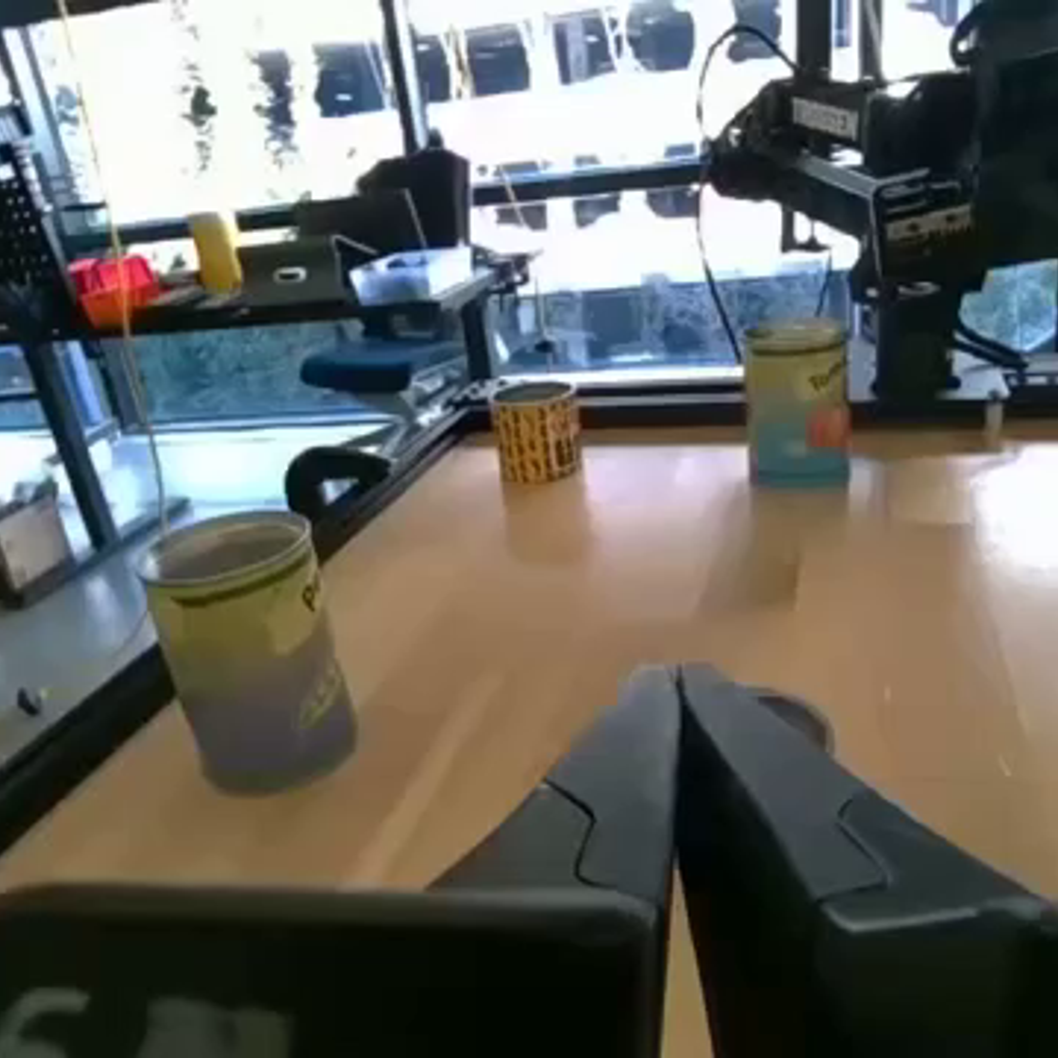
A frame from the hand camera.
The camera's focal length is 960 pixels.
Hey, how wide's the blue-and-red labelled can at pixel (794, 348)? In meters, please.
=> 0.063 meters or so.
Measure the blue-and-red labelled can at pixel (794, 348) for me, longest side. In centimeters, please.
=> close to 10.3 centimeters
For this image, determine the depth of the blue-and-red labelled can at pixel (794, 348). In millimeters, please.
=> I'd estimate 585 millimeters.
